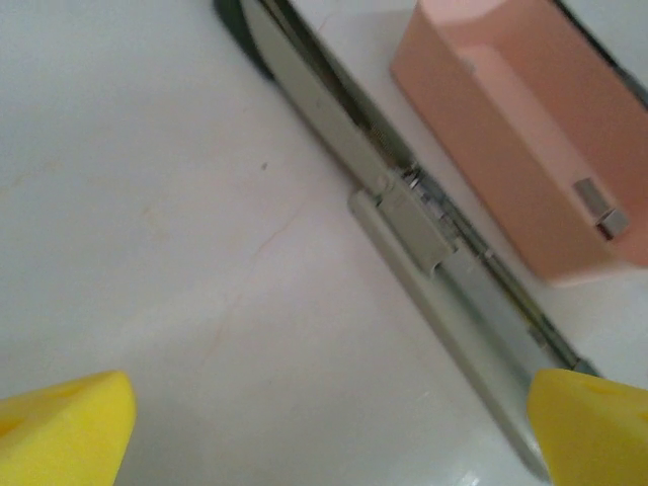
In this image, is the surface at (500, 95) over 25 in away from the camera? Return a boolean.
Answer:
false
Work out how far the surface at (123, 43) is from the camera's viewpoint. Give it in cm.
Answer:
It's about 17.8 cm away.
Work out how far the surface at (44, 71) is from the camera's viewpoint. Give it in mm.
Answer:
It's 158 mm away.
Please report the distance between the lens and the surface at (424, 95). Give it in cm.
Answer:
22.3 cm.
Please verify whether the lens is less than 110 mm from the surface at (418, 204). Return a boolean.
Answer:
false
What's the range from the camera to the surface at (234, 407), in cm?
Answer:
13.1 cm.
